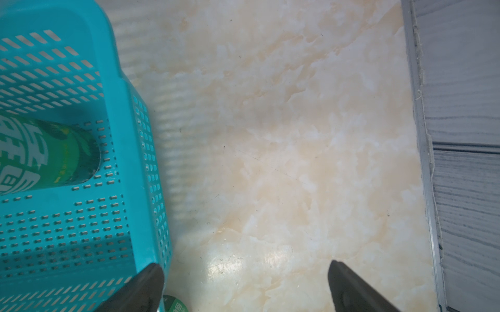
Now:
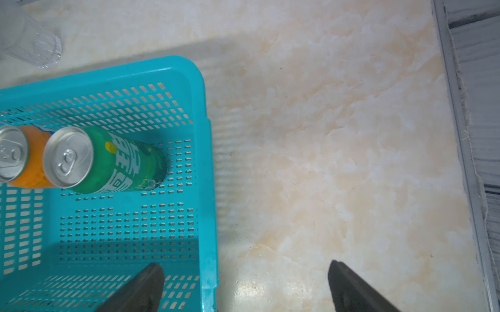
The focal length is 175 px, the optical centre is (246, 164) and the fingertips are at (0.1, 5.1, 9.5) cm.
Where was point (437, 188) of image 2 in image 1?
[394, 149]
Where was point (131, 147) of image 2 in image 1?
[25, 129]
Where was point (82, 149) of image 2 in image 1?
out of view
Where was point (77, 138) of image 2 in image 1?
out of view
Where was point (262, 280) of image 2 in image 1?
[229, 264]
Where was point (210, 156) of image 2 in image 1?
[134, 133]
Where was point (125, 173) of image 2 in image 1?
[21, 166]
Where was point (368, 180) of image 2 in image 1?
[330, 147]
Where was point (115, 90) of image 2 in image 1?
out of view
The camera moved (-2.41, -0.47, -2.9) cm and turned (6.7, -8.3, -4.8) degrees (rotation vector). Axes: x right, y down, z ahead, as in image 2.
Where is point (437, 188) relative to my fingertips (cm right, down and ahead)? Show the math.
Match in image 1: (394, 149)
Lens distortion: small
Corrected for the turn = (394, 149) rotated by (-6.7, 8.3, 4.8) degrees = (444, 184)
Shift in x = 444 - 437 = 7 px, too small to triangulate
Estimated depth: about 21.5 cm
Right of the camera: about 23.5 cm
Down from the camera: about 2.6 cm
From the fingertips = (right, down, depth) - fingertips = (23.5, 2.6, 21.5) - (0.1, 5.1, 9.5) = (23.4, -2.5, 12.0) cm
Between the fingers? no
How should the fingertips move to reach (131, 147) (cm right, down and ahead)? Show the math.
Match in image 1: (25, 129)
Lens distortion: small
Corrected for the turn = (25, 129) rotated by (-6.7, 8.3, 4.8) degrees = (86, 139)
Shift in x = 86 - 131 = -45 px
Pixels from centre = 86 - 246 = -160 px
Depth = (focal length * move right - pixels from centre * move ahead) / shift = (175 * (-2.41) - (-160) * (-2.9)) / (-45) = (-421.75 - 464) / (-45) = -885.75 / (-45) = 19.7 cm
Right of the camera = (x - centre x) * depth / focal length = (131 - 246) * 19.7 / 175 = -12.9 cm
Down from the camera = (y - centre y) * depth / focal length = (147 - 164) * 19.7 / 175 = -1.9 cm
From the fingertips = (right, down, depth) - fingertips = (-12.9, -1.9, 19.7) - (0.1, 5.1, 9.5) = (-13.0, -7.0, 10.2) cm
Between the fingers? no
